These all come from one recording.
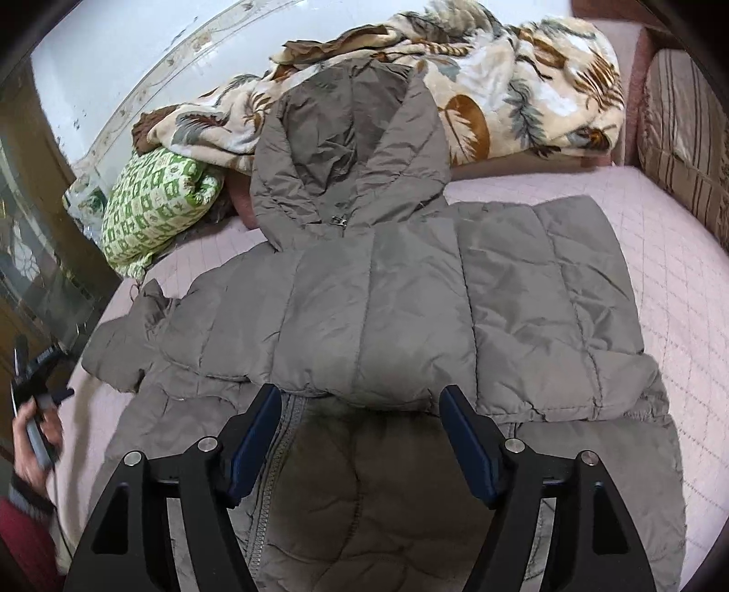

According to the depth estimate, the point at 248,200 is 50.9 cm from the camera.
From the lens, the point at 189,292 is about 27.0 cm away.
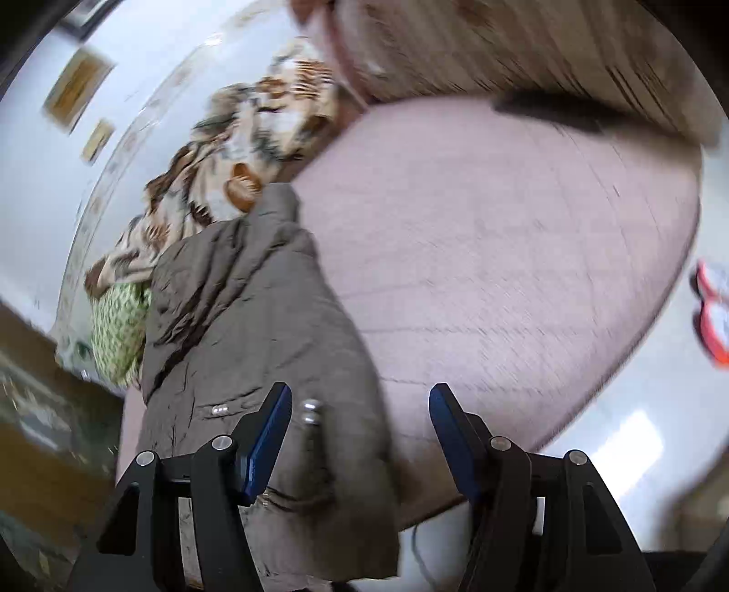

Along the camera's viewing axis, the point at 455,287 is 18.4 cm out.
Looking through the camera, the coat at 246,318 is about 29.7 cm away.
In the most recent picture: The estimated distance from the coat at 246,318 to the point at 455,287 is 22.5 cm.
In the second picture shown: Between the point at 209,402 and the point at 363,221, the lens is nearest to the point at 209,402.
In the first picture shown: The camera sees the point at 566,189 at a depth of 29.6 cm.
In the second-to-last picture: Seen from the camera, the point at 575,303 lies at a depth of 13.7 cm.
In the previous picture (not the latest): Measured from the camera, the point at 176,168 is 39.5 cm away.
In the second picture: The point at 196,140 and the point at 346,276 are 77.5 cm apart.
